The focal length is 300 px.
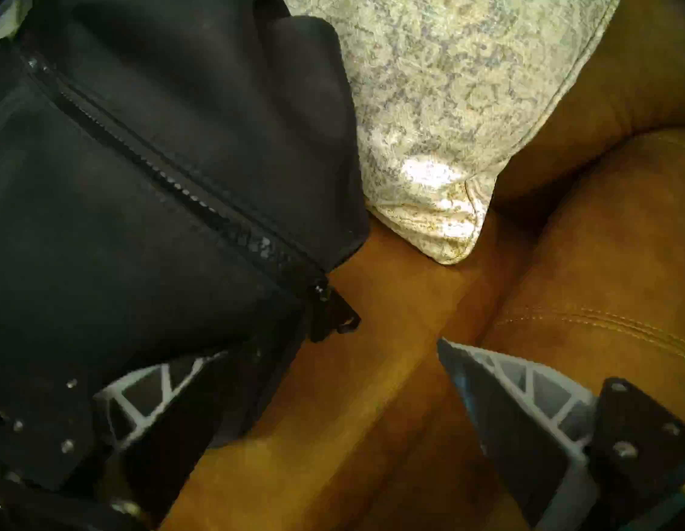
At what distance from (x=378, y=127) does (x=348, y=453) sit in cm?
26.0

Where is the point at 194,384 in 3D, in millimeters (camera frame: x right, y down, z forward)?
(-41, 33, 77)

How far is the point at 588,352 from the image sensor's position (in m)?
0.164

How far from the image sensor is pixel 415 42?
6.29 inches

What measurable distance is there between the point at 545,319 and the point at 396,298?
5.07 inches

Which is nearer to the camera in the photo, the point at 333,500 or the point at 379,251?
the point at 333,500

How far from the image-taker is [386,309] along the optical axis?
0.281m

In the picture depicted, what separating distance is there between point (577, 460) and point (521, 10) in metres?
0.213

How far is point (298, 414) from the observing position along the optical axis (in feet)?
0.802

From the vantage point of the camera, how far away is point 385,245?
30.6cm

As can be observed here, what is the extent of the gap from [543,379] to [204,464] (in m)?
0.265

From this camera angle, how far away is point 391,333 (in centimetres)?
27.3

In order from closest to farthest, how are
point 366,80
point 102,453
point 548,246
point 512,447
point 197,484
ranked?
point 102,453, point 512,447, point 366,80, point 197,484, point 548,246

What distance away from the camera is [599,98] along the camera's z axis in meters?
0.260

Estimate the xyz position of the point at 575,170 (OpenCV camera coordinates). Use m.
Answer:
(0.288, -0.118, 0.323)

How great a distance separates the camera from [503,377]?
0.243 ft

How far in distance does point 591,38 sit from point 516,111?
80 millimetres

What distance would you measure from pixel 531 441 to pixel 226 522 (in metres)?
0.262

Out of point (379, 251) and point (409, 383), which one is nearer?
point (409, 383)

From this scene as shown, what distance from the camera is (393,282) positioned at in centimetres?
29.2

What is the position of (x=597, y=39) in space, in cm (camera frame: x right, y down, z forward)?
(17.9, -15.9, 15.2)

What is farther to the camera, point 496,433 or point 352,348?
point 352,348

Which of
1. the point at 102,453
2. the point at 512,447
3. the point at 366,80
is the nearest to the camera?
the point at 102,453
